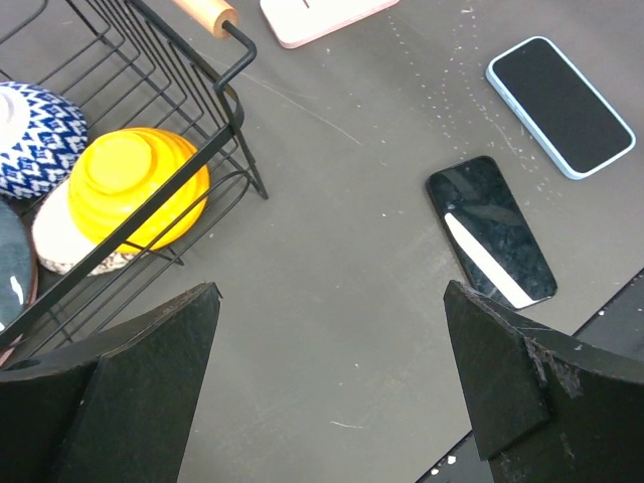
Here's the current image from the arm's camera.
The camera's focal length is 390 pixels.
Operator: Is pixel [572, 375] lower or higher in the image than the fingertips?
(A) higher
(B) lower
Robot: (B)
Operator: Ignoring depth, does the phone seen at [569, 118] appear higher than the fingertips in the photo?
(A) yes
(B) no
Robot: (A)
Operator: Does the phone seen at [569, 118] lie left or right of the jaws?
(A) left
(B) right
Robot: (B)
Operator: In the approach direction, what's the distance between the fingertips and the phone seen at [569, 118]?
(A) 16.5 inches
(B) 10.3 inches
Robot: (B)
